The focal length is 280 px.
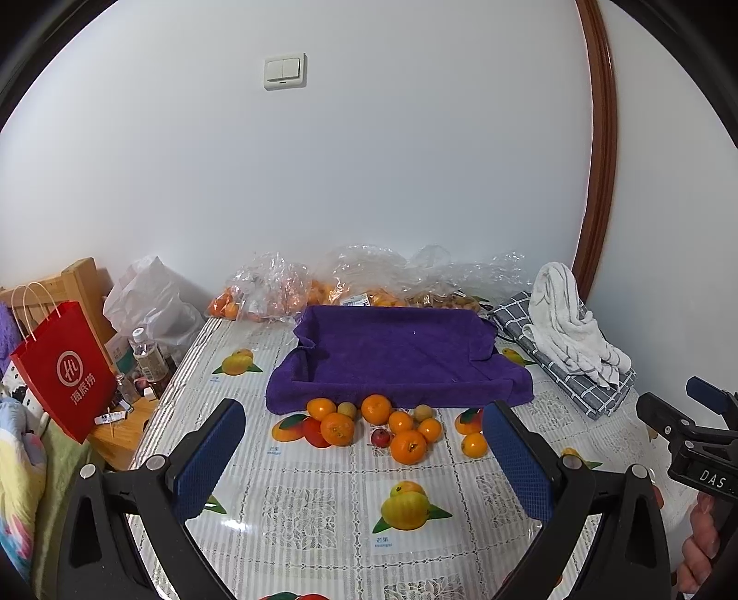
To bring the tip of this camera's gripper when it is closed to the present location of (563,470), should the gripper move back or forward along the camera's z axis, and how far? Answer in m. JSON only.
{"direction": "back", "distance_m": 0.071}

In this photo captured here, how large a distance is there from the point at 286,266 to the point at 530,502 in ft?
1.850

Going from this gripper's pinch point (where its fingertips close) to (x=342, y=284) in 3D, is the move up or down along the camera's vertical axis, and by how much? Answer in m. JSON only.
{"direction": "up", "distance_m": 0.107}

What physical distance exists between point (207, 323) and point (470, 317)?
541mm

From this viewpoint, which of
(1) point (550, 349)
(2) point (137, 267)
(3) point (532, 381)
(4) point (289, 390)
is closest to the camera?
(4) point (289, 390)

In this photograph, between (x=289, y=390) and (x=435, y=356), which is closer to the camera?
(x=289, y=390)

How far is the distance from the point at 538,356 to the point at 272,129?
2.268 ft

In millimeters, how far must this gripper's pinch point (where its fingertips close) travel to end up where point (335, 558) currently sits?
216

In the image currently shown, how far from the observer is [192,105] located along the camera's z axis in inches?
16.26

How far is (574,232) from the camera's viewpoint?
604mm

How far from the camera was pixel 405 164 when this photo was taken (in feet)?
1.740

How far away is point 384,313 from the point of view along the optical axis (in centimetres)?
53.9

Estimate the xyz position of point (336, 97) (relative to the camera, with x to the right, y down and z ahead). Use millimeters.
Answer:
(-57, -456, 446)

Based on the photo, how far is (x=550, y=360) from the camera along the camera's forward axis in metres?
0.428

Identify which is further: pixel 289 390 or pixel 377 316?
pixel 377 316

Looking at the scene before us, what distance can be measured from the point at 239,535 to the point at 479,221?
0.718m

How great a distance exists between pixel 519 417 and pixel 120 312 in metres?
0.795

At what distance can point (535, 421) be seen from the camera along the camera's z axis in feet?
1.154

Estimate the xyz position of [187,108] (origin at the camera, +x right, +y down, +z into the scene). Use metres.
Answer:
(-0.404, -0.484, 0.413)

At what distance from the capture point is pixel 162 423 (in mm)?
317

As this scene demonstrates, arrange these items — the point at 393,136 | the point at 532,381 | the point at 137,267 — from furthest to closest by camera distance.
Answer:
the point at 137,267 → the point at 393,136 → the point at 532,381

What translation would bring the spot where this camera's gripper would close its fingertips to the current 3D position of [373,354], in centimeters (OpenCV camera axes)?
(1.5, 2.3, 34.2)

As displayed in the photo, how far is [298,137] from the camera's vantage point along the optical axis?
490 millimetres

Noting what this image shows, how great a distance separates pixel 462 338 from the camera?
518 millimetres

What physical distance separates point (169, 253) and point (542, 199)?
969 mm

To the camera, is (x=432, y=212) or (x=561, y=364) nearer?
(x=561, y=364)

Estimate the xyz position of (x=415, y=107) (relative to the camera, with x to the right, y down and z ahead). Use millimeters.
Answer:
(106, -442, 461)
